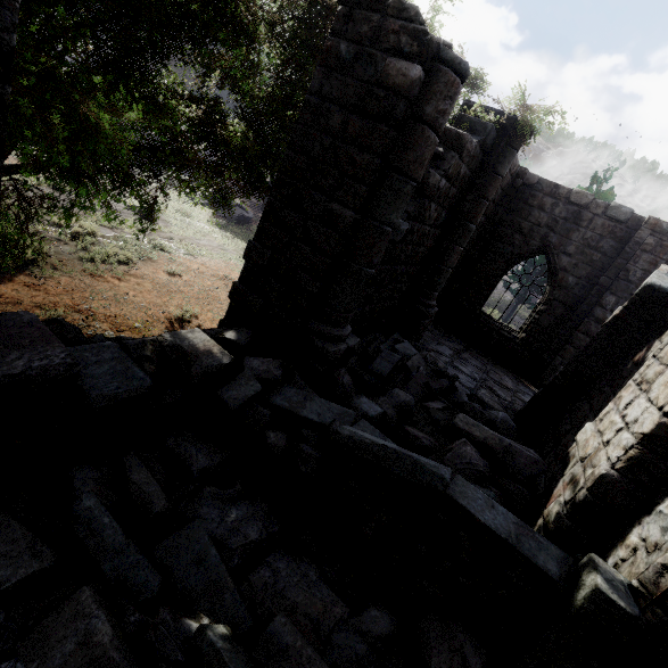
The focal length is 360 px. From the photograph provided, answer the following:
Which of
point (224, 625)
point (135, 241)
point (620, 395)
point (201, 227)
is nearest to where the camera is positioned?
point (224, 625)

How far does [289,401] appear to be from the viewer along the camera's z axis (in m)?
4.47

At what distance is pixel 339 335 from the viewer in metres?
5.30

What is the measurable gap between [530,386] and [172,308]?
36.6 feet

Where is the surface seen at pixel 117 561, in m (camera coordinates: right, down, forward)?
(-1.53, 1.60, 2.59)

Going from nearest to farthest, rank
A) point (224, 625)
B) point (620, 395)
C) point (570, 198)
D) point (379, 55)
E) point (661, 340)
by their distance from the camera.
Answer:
1. point (224, 625)
2. point (379, 55)
3. point (620, 395)
4. point (661, 340)
5. point (570, 198)

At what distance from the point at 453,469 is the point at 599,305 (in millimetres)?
9699

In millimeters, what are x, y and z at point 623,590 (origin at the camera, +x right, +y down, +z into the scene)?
(2113, 1874, 2716)

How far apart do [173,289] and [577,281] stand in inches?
488

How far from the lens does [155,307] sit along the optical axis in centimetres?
813

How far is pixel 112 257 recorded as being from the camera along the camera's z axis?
9002mm

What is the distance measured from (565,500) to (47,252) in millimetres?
10360

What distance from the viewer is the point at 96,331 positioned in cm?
646

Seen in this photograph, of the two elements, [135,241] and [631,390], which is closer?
[631,390]

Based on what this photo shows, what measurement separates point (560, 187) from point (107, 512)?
14248mm

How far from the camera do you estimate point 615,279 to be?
11119 mm

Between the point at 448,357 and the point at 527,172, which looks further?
the point at 527,172

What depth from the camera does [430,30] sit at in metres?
6.15

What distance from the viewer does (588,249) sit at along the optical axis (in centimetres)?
1170

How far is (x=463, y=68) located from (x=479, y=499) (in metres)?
4.60

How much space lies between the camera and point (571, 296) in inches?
476

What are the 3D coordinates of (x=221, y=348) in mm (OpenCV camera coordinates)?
(-1473, 194, 4743)

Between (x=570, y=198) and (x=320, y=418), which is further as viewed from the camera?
(x=570, y=198)
